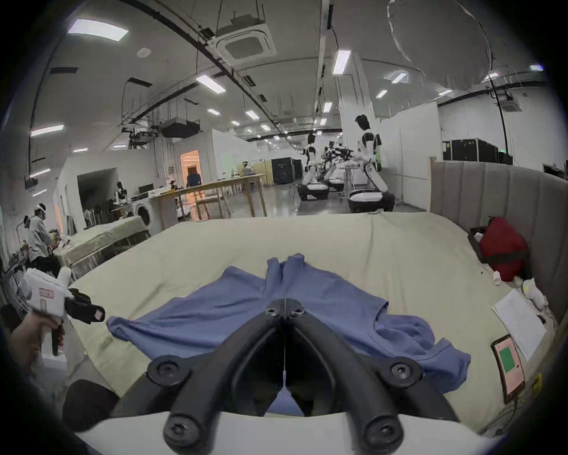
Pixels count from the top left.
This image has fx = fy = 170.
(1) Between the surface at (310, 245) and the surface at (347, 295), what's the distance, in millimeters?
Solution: 333 mm
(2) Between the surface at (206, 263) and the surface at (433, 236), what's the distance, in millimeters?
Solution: 953 mm
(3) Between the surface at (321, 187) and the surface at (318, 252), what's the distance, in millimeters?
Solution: 3356 mm
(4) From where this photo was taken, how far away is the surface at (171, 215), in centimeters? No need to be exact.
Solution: 257 cm
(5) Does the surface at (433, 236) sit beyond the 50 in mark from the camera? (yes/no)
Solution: No
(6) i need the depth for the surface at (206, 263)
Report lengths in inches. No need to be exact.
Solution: 23 in
